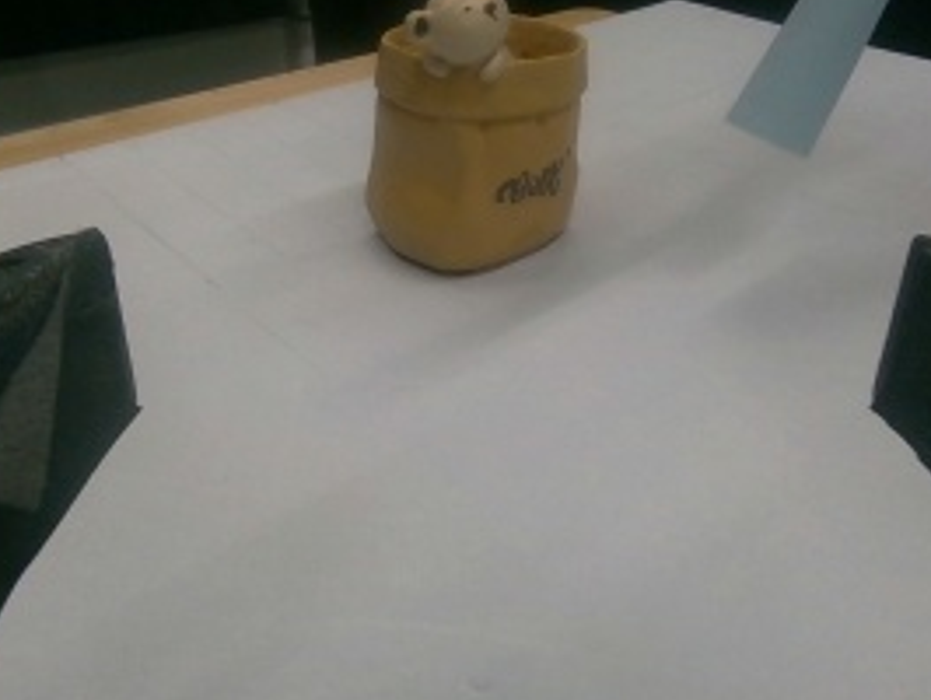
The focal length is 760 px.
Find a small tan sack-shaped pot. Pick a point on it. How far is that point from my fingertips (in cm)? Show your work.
Where the fingertips would meet: pixel (500, 276), depth: about 10.8 cm
Small tan sack-shaped pot: pixel (474, 176), depth: about 26.4 cm
Ahead = object depth - fingertip depth = 26.4 - 10.8 = 15.6 cm
Right of the fingertips: about -0.2 cm
Down from the fingertips: about -4.1 cm
Straight-line distance = sqrt(ahead^2 + right^2 + down^2) = sqrt(15.6^2 + (-0.2)^2 + (-4.1)^2) = 16.1 cm
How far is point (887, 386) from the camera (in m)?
0.09
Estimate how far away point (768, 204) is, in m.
0.35
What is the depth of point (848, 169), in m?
0.38
